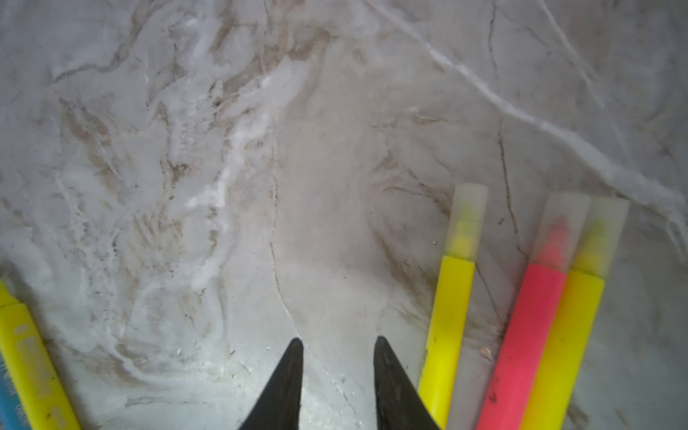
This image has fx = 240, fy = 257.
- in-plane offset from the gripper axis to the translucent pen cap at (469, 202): right by 2.8 in, up by 1.3 in
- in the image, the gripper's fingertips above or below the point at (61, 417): above
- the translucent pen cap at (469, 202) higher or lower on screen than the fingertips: higher
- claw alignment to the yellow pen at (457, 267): right by 2.4 in, up by 0.4 in
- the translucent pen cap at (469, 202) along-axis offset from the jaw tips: 2.2 in
